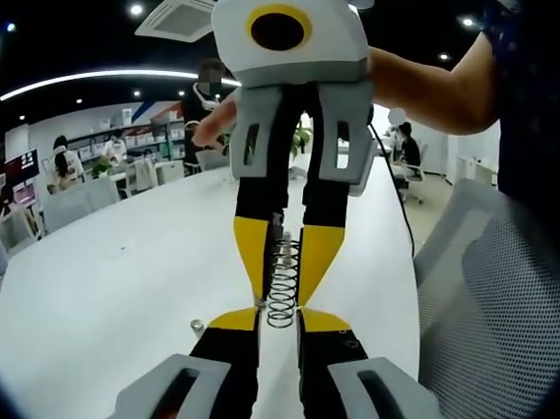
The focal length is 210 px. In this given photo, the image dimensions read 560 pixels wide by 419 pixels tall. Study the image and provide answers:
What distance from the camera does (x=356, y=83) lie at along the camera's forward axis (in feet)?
0.32

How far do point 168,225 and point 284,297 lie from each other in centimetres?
51.4

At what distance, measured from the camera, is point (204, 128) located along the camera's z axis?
0.14 metres

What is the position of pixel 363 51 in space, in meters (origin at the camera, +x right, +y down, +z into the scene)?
(0.040, -0.078, 0.074)

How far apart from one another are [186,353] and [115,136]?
16.069 feet

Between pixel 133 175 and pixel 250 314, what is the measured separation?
2.85 m

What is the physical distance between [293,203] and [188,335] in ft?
1.58

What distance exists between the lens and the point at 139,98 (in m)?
3.48

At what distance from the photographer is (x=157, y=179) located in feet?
8.26

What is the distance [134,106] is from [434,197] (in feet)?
22.16

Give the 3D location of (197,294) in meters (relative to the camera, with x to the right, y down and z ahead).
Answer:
(-0.120, 0.122, 0.267)

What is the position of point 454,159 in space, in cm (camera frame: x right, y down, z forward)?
(405.3, -118.6, 350.4)

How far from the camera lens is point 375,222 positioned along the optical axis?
0.46 m

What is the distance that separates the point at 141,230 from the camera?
1.625 feet

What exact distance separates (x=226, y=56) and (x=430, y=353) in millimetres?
359

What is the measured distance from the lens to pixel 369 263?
31.6 centimetres

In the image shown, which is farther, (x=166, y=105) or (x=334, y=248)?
(x=166, y=105)

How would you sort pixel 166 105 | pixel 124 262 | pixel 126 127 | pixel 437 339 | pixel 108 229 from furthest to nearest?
1. pixel 166 105
2. pixel 126 127
3. pixel 108 229
4. pixel 124 262
5. pixel 437 339

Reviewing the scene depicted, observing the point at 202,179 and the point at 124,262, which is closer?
the point at 124,262

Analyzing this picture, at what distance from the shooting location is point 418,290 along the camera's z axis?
0.897 feet

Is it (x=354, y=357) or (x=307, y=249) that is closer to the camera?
(x=354, y=357)

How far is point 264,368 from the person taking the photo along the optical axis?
0.528ft

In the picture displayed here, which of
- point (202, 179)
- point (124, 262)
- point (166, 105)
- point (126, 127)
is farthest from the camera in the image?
point (166, 105)
